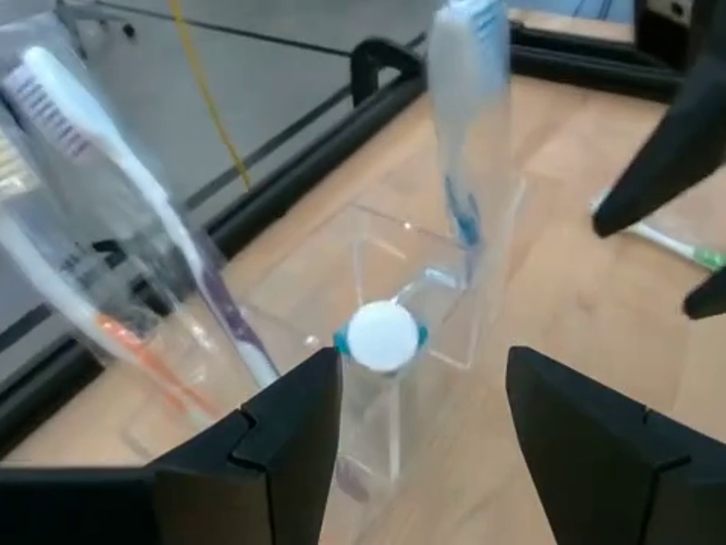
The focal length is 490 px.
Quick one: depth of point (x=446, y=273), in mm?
288

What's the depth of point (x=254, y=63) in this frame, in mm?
2651

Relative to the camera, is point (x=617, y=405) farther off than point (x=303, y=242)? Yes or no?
No

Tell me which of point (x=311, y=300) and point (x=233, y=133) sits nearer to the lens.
point (x=311, y=300)

